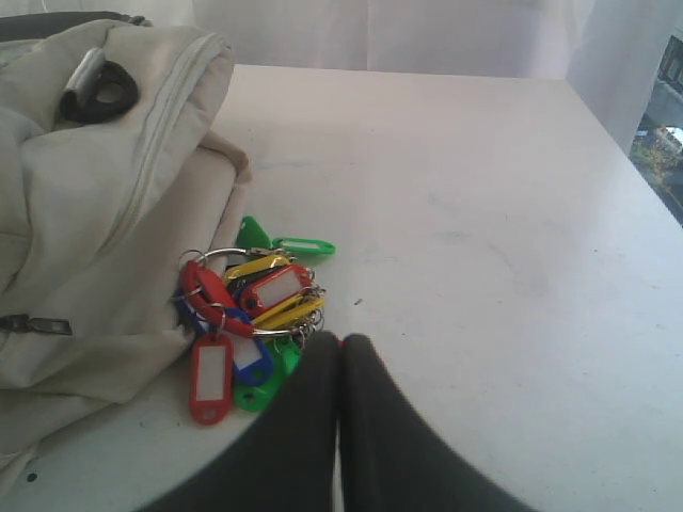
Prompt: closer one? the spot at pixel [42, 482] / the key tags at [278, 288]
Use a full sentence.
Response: Of the spot at pixel [42, 482] and the key tags at [278, 288], the one in front from the camera's view is the spot at pixel [42, 482].

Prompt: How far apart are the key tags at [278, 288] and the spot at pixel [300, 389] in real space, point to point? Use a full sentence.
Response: The 3D distance between the key tags at [278, 288] and the spot at pixel [300, 389] comes to 24.8 cm.

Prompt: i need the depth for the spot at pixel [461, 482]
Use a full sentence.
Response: In this image, the depth of the spot at pixel [461, 482] is roughly 6.6 cm.

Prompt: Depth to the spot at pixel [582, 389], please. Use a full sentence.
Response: The distance between the lens and the spot at pixel [582, 389] is 30.1 cm.

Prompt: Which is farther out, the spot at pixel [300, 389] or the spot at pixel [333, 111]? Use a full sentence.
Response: Of the spot at pixel [300, 389] and the spot at pixel [333, 111], the one sitting further away is the spot at pixel [333, 111].

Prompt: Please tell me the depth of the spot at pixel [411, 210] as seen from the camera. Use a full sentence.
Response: The z-distance from the camera to the spot at pixel [411, 210] is 43.9 cm.

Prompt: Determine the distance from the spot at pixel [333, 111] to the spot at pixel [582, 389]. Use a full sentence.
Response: Taking depth into account, the spot at pixel [333, 111] and the spot at pixel [582, 389] are 39.6 cm apart.

